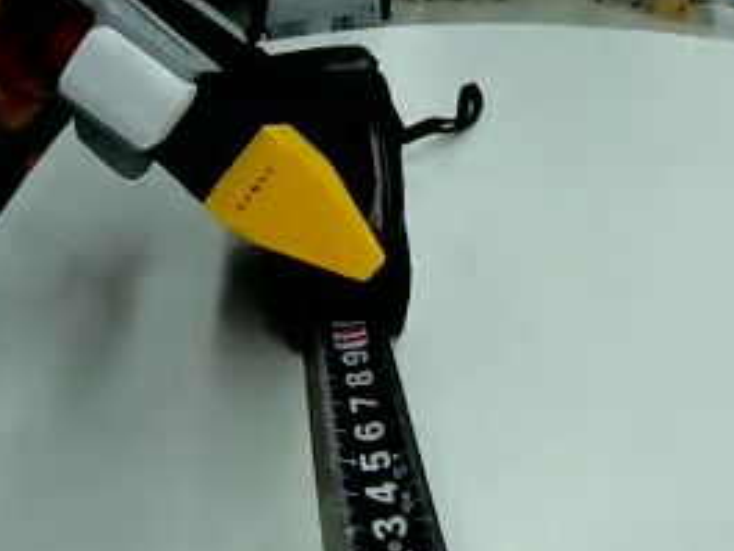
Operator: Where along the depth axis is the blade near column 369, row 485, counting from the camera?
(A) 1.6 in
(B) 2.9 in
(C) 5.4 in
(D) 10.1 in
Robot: (C) 5.4 in
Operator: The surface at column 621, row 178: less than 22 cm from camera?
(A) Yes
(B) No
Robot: (B) No
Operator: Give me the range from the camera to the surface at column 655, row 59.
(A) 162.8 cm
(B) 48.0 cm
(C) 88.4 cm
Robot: (B) 48.0 cm
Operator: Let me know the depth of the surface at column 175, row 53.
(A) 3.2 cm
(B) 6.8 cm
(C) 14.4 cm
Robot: (C) 14.4 cm
